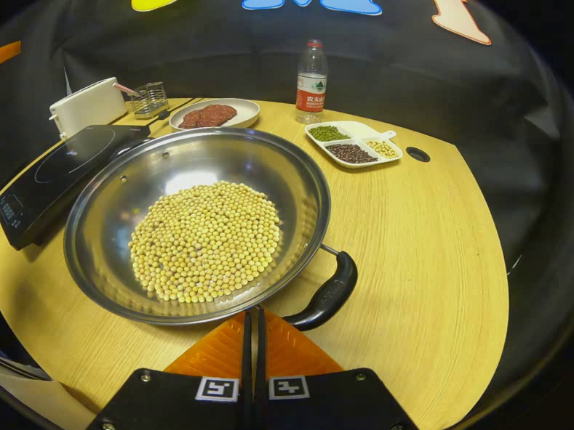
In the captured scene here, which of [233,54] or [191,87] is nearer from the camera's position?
[233,54]

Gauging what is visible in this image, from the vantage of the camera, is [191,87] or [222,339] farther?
[191,87]

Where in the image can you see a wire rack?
[145, 99]

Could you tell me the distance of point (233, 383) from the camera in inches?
2.42

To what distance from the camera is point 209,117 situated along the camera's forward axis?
1.492 ft

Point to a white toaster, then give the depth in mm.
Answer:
[87, 105], 388 mm

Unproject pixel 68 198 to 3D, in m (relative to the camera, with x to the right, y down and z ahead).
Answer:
(-0.323, -0.031, 0.234)

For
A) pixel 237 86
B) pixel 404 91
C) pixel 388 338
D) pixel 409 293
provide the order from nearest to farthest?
pixel 388 338, pixel 409 293, pixel 404 91, pixel 237 86

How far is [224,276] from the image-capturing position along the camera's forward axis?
20.4cm

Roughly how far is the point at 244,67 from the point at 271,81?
3.63 inches

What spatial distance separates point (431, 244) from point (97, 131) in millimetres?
657

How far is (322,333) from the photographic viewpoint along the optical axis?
18.1 cm

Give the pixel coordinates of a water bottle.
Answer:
[312, 83]

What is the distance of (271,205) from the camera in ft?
0.858

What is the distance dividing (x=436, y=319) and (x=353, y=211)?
18.5cm

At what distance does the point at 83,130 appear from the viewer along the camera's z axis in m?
0.368

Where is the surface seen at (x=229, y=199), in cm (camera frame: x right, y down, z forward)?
(-6.7, -2.1, 26.8)

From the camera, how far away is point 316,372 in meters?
0.077

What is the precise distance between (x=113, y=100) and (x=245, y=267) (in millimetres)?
695

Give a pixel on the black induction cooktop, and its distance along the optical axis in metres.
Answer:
(65,165), 0.265 metres

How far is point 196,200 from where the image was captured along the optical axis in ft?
0.868

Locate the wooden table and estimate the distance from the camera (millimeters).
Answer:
[425, 257], 246 millimeters

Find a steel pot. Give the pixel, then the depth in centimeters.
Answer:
(113, 213), 21.5 centimeters
